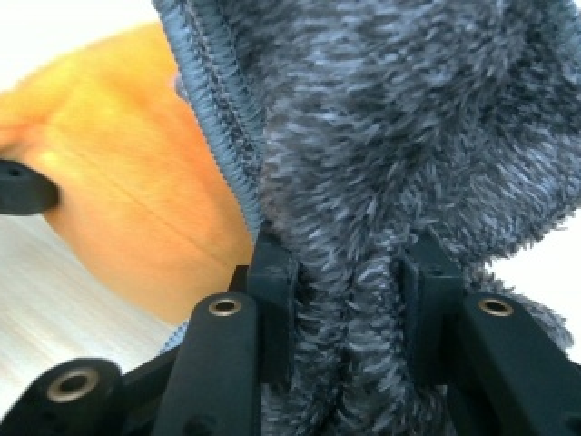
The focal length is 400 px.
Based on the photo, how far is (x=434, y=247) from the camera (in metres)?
0.082

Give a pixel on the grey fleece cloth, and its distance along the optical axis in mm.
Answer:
(411, 118), 74 mm

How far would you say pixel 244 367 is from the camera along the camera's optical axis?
0.056 m

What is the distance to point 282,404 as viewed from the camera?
0.277 feet

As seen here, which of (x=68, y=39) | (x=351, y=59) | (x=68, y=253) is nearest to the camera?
(x=351, y=59)

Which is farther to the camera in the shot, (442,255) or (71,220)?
(71,220)

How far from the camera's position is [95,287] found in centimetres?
22.1

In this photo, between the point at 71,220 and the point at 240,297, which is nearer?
the point at 240,297

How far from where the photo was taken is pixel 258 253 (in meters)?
0.080

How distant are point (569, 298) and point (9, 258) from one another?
12.27 inches

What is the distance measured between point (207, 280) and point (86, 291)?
14.9 centimetres

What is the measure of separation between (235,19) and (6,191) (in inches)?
3.48

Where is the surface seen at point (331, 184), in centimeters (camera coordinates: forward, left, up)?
(7.6, -0.8, 0.6)

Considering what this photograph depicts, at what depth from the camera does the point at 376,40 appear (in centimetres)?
6.9

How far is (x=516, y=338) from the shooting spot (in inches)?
2.36

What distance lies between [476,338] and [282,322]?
33 mm

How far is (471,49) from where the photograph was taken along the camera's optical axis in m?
0.072

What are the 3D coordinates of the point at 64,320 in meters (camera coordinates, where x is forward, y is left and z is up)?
(0.215, 0.121, -0.055)
